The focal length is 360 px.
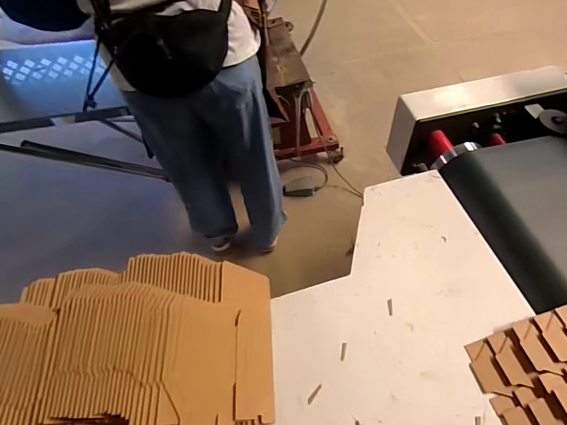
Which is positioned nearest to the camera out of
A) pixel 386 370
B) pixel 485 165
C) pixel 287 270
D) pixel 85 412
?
pixel 85 412

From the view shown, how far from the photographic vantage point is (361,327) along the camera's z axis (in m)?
0.620

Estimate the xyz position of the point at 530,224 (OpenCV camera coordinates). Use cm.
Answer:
(59.4, 2.9, 78.0)

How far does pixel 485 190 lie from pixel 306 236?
38.43 inches

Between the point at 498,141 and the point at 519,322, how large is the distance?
619 mm

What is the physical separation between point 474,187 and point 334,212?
951 mm

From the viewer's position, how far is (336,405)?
555 mm

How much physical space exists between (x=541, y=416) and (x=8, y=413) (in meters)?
0.727

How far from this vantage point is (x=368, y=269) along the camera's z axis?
0.684 m

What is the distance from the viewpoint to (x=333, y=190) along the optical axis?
1.789 m

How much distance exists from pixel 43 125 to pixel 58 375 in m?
1.757

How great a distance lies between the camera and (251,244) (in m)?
1.608

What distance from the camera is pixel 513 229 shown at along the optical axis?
72.6 cm

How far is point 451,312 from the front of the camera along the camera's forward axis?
2.055ft

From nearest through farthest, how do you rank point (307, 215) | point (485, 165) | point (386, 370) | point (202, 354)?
1. point (202, 354)
2. point (386, 370)
3. point (485, 165)
4. point (307, 215)

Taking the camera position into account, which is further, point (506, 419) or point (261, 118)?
point (261, 118)

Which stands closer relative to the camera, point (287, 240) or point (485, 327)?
point (485, 327)

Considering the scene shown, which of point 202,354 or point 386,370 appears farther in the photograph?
point 386,370

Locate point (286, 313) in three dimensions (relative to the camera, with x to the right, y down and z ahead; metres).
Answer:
(0.009, 0.186, 0.645)

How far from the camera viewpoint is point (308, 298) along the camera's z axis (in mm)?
658

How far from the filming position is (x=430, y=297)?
0.645 m

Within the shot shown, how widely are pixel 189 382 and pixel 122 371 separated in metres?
0.080

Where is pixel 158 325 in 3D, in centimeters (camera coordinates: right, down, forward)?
(-16.1, 15.0, 48.9)
